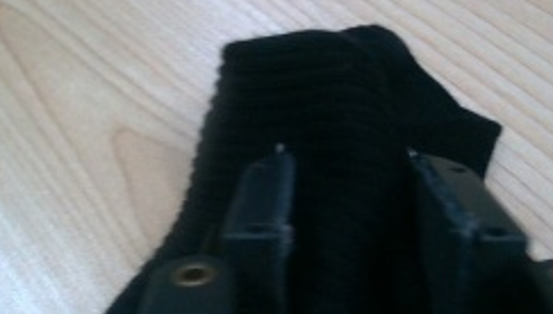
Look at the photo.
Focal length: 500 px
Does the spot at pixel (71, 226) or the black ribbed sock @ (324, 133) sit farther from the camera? The spot at pixel (71, 226) is further.
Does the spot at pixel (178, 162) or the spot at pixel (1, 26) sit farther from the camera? The spot at pixel (1, 26) is further.
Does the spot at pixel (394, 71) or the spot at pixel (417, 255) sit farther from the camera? The spot at pixel (394, 71) is further.
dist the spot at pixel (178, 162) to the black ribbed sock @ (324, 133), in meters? Just about 0.044 m.
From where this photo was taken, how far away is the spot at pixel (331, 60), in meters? Close to 0.097 m.
